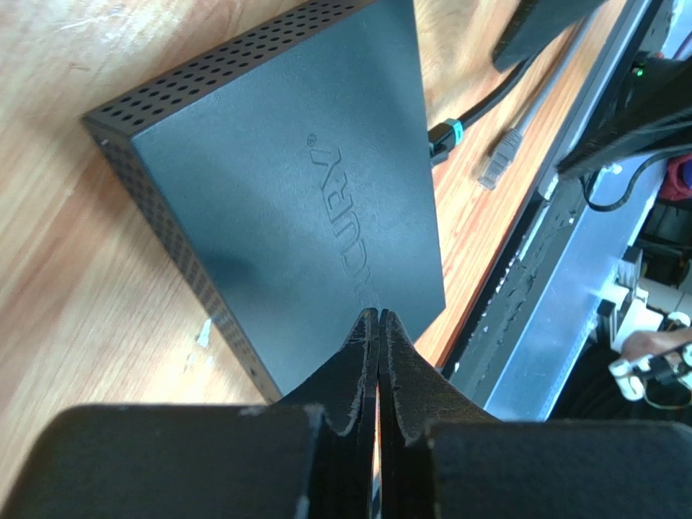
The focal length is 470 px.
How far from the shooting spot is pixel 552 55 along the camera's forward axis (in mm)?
294

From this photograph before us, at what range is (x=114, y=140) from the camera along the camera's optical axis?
10.6 cm

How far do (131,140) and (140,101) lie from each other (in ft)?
0.06

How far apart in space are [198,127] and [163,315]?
2.66 inches

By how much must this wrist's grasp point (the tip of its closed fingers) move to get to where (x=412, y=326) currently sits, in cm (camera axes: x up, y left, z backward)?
(-1.2, -2.2, -7.6)

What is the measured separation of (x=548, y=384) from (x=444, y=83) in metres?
0.60

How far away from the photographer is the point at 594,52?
0.35m

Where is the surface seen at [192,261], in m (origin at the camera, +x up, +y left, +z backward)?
(-0.001, 0.041, -0.128)

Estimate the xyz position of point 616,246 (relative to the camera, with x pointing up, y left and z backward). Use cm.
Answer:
(2.0, -43.3, -71.5)

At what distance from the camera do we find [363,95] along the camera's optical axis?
0.474 ft

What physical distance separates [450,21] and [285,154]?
4.84 inches

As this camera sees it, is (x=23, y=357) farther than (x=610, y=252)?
No

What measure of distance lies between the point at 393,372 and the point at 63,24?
4.03 inches

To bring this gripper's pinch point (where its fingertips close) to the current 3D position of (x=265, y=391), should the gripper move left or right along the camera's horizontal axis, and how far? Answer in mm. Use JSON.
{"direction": "left", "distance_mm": 42}

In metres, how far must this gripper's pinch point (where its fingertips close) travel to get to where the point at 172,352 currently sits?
0.07

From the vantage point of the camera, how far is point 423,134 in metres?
0.18

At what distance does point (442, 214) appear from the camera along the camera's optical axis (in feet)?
0.86

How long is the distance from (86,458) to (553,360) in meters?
0.70

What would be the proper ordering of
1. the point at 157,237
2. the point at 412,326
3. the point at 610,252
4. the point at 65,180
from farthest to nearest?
the point at 610,252, the point at 412,326, the point at 157,237, the point at 65,180

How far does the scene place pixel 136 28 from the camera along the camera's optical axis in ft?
0.38

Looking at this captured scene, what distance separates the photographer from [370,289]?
0.19m

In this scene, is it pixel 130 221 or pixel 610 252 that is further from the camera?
pixel 610 252

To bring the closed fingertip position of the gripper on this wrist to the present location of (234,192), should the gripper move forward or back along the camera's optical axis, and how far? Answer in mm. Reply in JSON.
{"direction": "back", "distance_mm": 26}

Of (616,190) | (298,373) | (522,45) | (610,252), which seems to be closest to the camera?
(298,373)

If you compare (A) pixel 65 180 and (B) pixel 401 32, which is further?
(B) pixel 401 32

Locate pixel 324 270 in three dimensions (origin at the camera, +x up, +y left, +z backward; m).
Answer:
(-0.004, 0.007, -0.161)

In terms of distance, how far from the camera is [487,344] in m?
0.40
